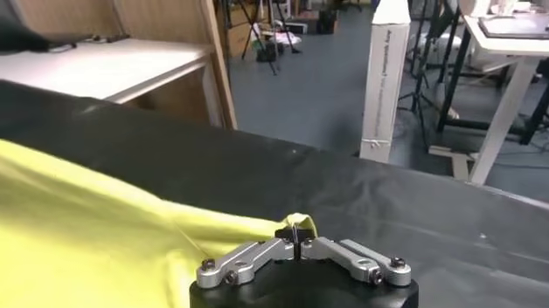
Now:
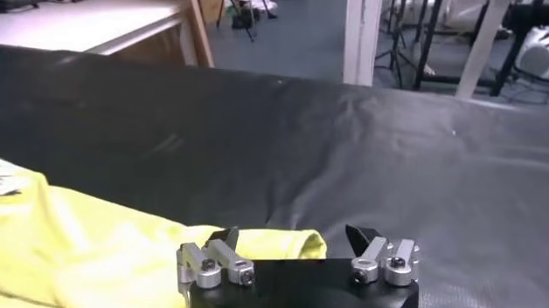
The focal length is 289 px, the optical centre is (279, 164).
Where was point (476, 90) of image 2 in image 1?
[505, 139]
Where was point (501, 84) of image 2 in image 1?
[531, 133]
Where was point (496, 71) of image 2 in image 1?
[525, 118]
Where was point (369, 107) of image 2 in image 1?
[389, 193]
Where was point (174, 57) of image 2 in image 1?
[197, 96]
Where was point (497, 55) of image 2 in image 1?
[528, 100]
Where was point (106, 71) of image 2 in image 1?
[125, 125]
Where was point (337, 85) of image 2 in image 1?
[354, 160]
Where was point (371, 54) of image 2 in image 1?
[393, 106]
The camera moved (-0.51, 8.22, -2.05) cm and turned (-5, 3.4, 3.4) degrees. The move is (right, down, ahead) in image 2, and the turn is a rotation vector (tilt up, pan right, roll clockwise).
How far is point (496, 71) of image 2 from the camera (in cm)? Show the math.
Match in image 1: (525, 118)
Lens distortion: small
Corrected for the turn = (525, 118) rotated by (5, -3.4, -3.4) degrees = (497, 81)
Shift in y = 81 - 71 = 10 px
Pixels from centre = 81 - 164 = -83 px
Depth = (focal length * move down - pixels from centre * move ahead) / shift = (289 * 8.22 - (-83) * (-2.05)) / 10 = (2375.58 - 170.15) / 10 = 2205.43 / 10 = 220.5 cm
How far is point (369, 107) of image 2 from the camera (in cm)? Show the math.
Match in image 1: (389, 193)
Lens distortion: small
Corrected for the turn = (389, 193) rotated by (5, -3.4, -3.4) degrees = (370, 161)
Shift in y = 161 - 107 = 54 px
Pixels from centre = 161 - 164 = -3 px
Depth = (focal length * move down - pixels from centre * move ahead) / shift = (289 * 8.22 - (-3) * (-2.05)) / 54 = (2375.58 - 6.15) / 54 = 2369.43 / 54 = 43.9 cm
